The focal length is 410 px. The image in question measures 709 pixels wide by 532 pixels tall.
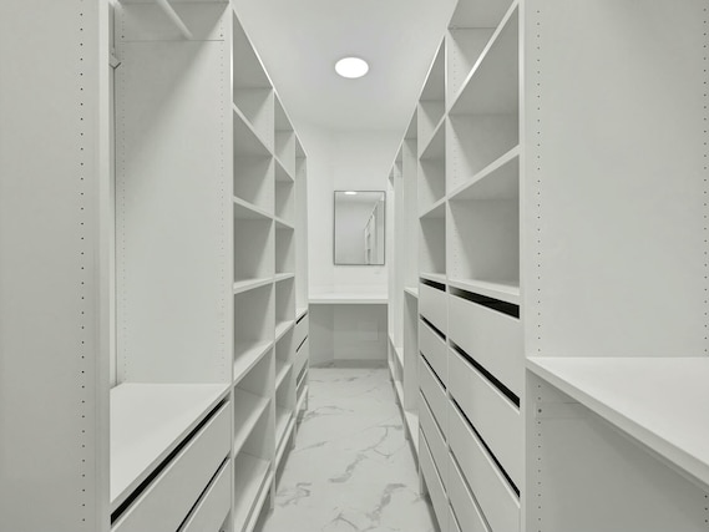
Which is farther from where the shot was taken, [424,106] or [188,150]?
[424,106]

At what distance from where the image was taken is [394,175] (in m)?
3.53

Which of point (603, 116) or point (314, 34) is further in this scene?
point (314, 34)

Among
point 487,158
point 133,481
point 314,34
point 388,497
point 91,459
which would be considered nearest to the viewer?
point 91,459

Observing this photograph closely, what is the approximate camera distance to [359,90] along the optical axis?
3657mm

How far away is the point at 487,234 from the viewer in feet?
5.08

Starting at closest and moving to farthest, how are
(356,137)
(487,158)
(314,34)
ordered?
(487,158) < (314,34) < (356,137)

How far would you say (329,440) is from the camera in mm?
2750

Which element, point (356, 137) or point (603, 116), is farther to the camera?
point (356, 137)

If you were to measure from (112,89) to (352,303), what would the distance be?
314 centimetres

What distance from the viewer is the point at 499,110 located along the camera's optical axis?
151 centimetres

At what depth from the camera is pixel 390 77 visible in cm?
340

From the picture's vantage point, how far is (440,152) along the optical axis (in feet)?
7.04

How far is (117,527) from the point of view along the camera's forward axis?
2.38 ft

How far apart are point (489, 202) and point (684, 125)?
708mm

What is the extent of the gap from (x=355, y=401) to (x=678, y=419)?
3.12 meters

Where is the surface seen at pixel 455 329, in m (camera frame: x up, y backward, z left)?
(-0.23, -1.49, -0.37)

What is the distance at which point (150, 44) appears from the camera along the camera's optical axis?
1329mm

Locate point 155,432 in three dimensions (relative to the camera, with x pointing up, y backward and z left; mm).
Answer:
(-402, -986, 480)

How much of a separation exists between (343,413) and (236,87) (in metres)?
2.42

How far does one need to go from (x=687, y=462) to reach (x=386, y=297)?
395 cm

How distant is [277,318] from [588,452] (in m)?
2.20

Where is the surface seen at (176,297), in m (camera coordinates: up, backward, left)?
(-0.10, -1.33, 0.58)
